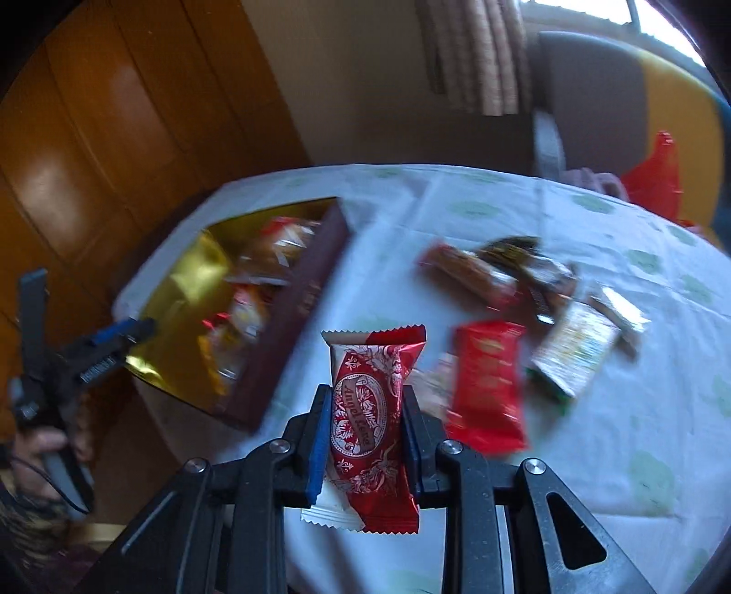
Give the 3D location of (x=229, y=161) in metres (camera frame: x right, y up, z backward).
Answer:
(-0.737, 0.863, -1.233)

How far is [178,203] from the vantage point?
1075 mm

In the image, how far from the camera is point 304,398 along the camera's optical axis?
0.222 m

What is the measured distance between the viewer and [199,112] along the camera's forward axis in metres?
0.955

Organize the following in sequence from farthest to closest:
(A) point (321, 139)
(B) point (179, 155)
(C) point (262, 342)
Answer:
1. (A) point (321, 139)
2. (B) point (179, 155)
3. (C) point (262, 342)

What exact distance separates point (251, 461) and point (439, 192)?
1.305 ft

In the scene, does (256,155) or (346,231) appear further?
(256,155)

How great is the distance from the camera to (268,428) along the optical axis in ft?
0.702

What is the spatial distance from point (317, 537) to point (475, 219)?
0.365 meters

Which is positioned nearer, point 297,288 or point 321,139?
point 297,288

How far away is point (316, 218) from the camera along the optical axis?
340 mm

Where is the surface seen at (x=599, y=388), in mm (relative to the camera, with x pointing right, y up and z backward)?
(189, -56, -161)

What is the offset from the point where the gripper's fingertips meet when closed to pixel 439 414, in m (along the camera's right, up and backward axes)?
(0.050, -0.029, -0.050)

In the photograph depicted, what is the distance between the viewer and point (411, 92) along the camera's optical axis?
1.011m

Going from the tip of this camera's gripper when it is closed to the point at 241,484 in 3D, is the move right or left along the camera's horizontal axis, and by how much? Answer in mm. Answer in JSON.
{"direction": "left", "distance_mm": 33}

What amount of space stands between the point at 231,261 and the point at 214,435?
0.280 metres

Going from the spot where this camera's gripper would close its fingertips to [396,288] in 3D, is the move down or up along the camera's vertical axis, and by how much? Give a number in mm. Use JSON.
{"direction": "up", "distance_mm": 67}

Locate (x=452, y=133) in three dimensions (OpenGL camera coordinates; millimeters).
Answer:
(428, 892, -1092)

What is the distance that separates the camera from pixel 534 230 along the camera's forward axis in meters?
0.279

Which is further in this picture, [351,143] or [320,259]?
[351,143]

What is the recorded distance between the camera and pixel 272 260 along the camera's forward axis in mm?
293

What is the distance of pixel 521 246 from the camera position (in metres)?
0.240

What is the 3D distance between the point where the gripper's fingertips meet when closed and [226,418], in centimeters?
12.1

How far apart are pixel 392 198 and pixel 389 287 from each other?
0.177m

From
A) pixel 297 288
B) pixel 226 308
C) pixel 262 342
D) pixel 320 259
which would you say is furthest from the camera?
pixel 226 308

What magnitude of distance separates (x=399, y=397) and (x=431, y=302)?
0.167m

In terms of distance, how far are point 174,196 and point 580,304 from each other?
59.70 inches
